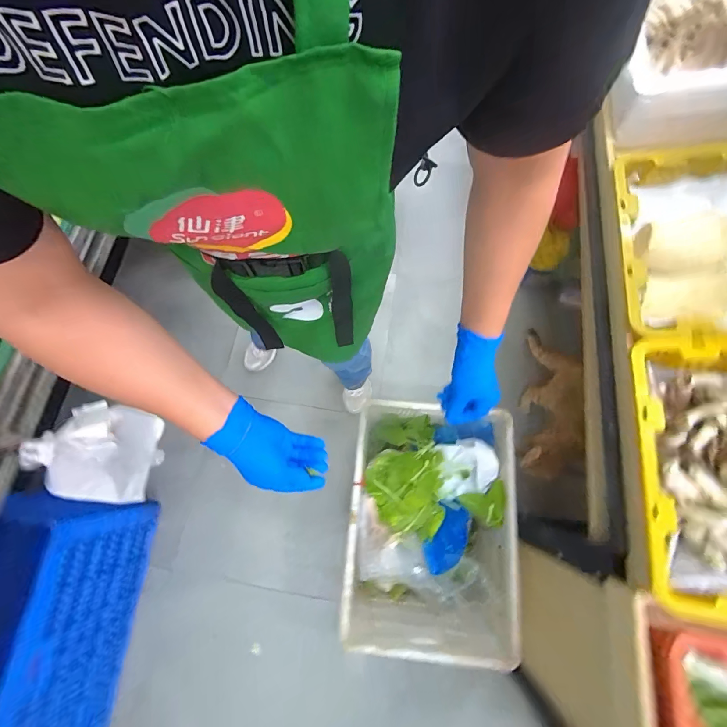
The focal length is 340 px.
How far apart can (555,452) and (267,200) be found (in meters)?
1.14

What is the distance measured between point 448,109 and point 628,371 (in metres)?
0.58

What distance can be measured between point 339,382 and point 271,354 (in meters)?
0.27

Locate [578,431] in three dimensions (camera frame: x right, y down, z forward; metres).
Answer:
(0.653, 0.207, 1.024)

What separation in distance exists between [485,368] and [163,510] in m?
1.13

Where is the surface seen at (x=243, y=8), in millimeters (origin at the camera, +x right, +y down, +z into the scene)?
(-47, -140, 133)

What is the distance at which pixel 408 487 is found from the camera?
93.7 cm

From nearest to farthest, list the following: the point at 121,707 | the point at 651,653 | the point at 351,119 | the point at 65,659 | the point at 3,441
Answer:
the point at 351,119
the point at 651,653
the point at 3,441
the point at 65,659
the point at 121,707

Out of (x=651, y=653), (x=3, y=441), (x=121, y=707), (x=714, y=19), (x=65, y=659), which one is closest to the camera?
(x=651, y=653)

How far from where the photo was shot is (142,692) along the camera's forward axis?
109.8 cm

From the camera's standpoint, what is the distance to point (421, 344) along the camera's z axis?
4.139ft

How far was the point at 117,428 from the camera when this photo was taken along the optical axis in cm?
71.1

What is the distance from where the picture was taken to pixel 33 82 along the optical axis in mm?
133

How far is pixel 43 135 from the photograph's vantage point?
148 mm

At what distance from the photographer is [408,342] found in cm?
128.0

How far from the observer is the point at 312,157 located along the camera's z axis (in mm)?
182

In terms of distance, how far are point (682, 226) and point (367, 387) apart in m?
0.89

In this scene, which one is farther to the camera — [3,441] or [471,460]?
[471,460]

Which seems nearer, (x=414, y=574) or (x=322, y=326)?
(x=322, y=326)

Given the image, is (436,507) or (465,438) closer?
(436,507)

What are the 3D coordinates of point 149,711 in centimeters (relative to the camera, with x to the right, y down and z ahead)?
(-68.8, 111.8, 108.1)

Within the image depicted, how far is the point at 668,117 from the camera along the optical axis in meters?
0.78

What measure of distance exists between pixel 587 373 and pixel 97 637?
1.40 meters
